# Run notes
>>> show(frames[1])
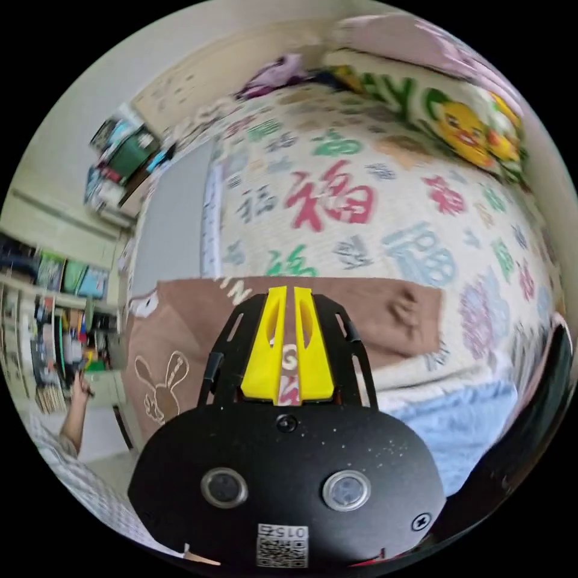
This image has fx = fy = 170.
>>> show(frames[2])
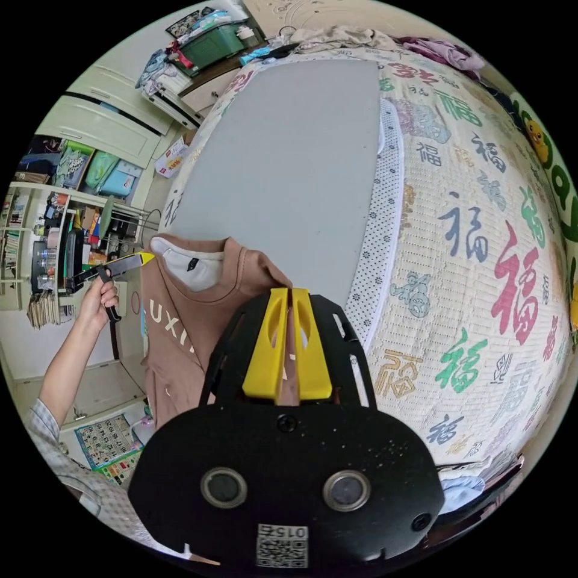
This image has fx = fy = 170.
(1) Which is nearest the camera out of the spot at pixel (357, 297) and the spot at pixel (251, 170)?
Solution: The spot at pixel (357, 297)
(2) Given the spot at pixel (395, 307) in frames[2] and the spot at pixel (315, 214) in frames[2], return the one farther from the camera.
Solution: The spot at pixel (315, 214) in frames[2]
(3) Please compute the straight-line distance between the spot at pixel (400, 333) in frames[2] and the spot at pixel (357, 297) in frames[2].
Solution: About 8 cm
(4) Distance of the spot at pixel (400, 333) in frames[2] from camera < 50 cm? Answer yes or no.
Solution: Yes
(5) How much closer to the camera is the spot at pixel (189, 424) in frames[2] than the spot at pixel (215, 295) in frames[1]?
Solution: 34 cm
